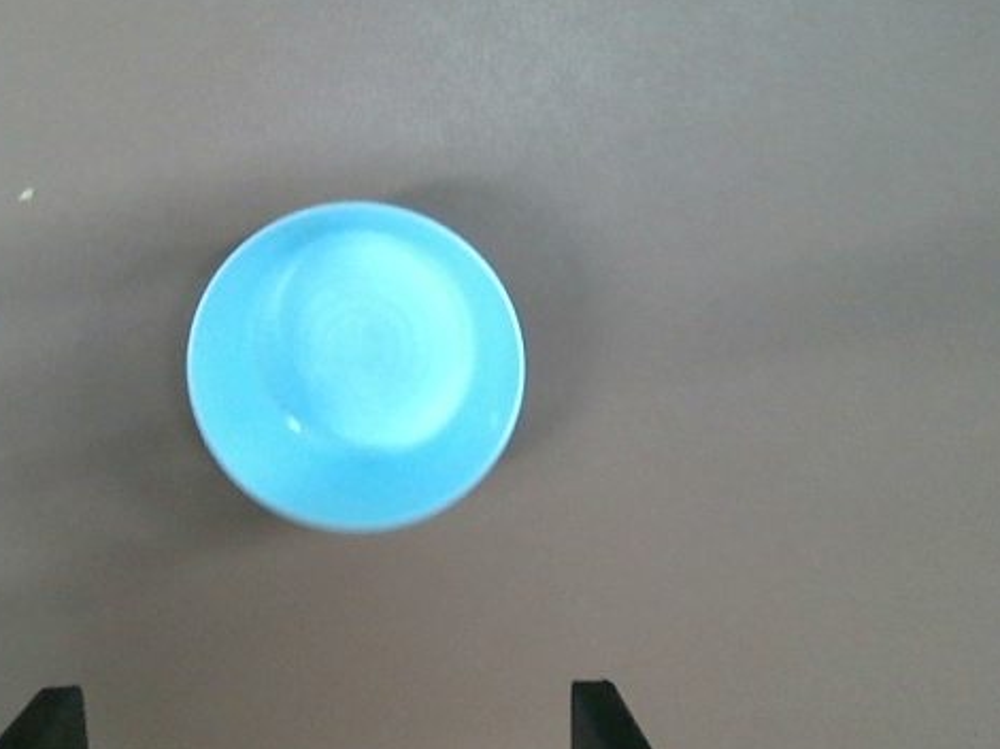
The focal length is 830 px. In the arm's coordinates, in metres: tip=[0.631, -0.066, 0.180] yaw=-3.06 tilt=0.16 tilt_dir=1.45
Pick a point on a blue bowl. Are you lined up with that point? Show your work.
Blue bowl: at (356, 364)
Where the gripper would land: (367, 421)
Gap right in the image ≈ -0.004 m
Gap up in the image ≈ 0.024 m
Image right, in the arm's axes = (cos(yaw), sin(yaw)) = (cos(-3.06), sin(-3.06)) = (-0.997, -0.082)
Image up, in the arm's axes = (-sin(yaw), cos(yaw)) = (0.082, -0.997)
Move = gap right × image right + gap up × image up = -0.004 × (-0.997, -0.082) + 0.024 × (0.082, -0.997) = (0.006, -0.024) m
New position = tip + move = (0.631, -0.066) + (0.006, -0.024) = (0.637, -0.090) m
Length of the move = √(0.006² + (-0.024)²) = 0.025 m
Lined up (within 0.02 m)? 0.025 ≥ 0.02, so no
